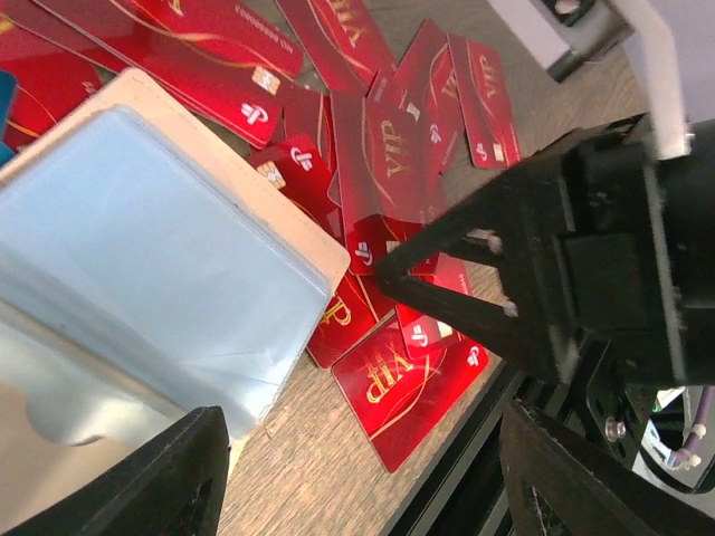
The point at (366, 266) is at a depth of one hundred ninety-two millimetres.
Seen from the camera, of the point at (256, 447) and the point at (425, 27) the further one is the point at (425, 27).
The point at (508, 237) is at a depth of one hundred twenty-two millimetres.
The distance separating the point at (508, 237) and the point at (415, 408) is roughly one hundred five millimetres.
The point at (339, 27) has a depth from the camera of two hundred twelve millimetres.
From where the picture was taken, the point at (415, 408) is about one hundred ninety-seven millimetres away.
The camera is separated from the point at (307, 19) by two hundred one millimetres.
